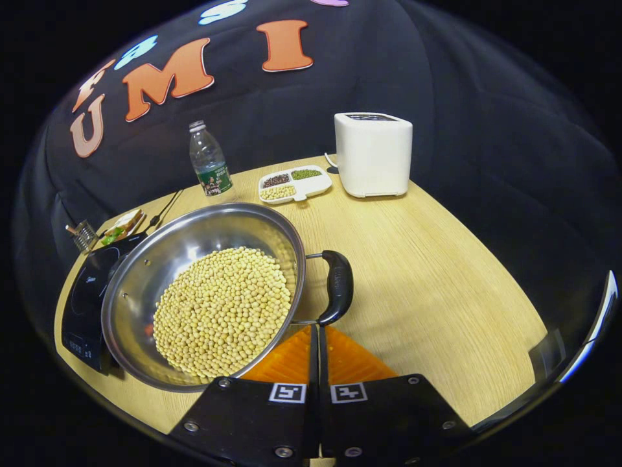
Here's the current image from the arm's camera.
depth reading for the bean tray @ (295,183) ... 17.1 in
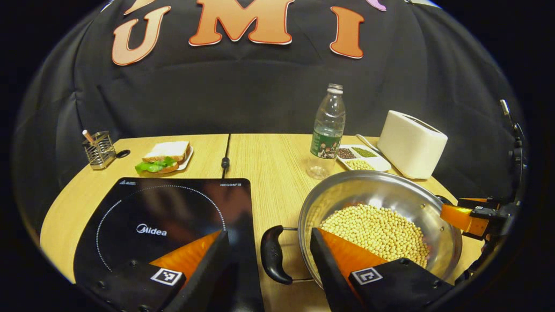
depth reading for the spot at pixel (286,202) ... 12.0 in
